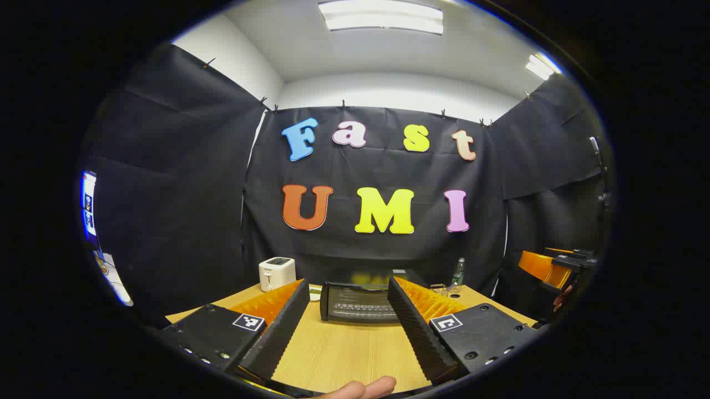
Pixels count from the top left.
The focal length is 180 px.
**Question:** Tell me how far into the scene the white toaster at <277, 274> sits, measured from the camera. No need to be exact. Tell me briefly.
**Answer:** The depth of the white toaster at <277, 274> is 60 cm.

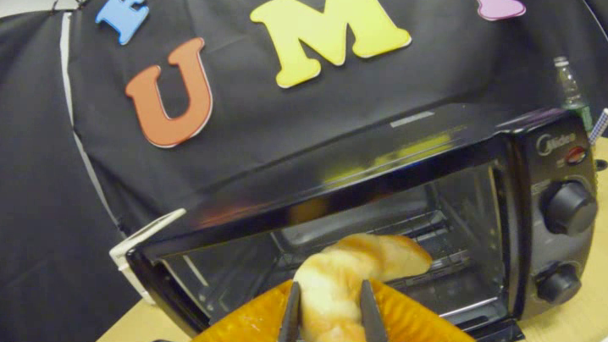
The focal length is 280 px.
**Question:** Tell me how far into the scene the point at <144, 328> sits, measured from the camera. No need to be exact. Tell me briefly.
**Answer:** The depth of the point at <144, 328> is 36 cm.

